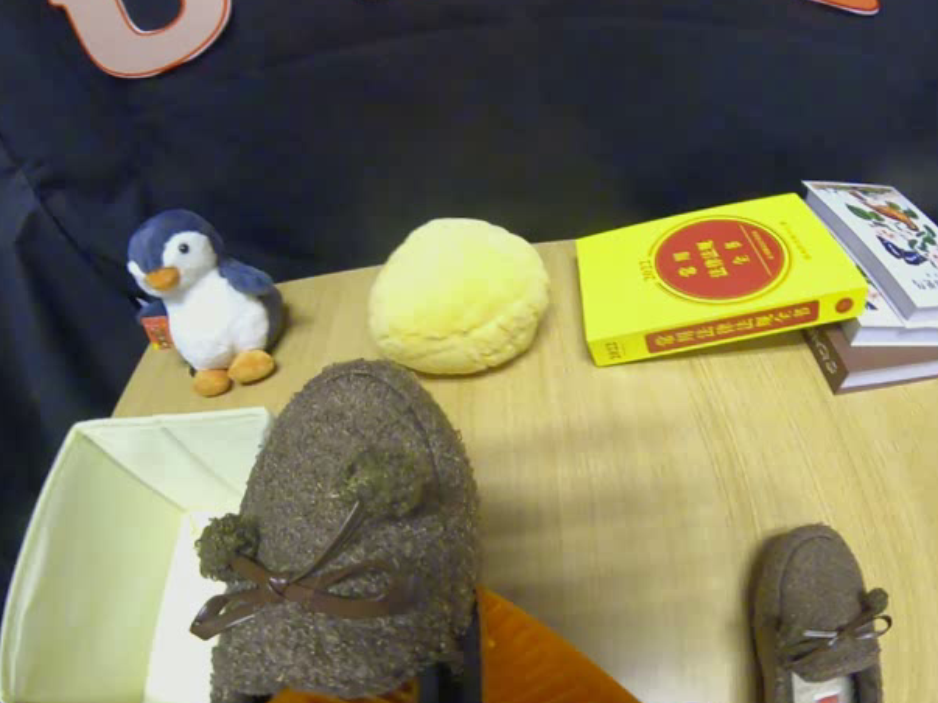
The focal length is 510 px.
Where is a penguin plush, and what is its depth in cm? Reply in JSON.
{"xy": [204, 300], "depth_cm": 47.8}
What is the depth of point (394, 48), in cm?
45.7
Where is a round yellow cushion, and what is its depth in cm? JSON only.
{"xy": [459, 293], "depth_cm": 41.3}
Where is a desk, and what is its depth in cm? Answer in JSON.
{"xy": [658, 490], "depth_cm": 36.6}
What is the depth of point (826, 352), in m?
0.385
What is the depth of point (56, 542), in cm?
26.2
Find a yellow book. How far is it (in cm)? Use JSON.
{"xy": [711, 276], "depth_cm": 41.9}
